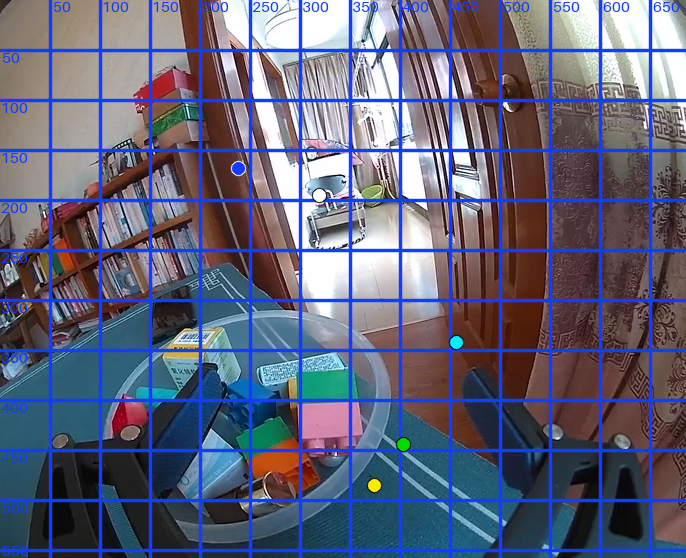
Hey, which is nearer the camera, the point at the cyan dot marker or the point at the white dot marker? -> The point at the cyan dot marker is closest.
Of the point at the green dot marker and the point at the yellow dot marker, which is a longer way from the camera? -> The point at the green dot marker is more distant.
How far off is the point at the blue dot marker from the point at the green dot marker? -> Around 45.5 in, point to point.
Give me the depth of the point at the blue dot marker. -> 42.1 in from the camera.
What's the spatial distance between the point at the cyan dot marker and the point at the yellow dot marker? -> ~47.2 in
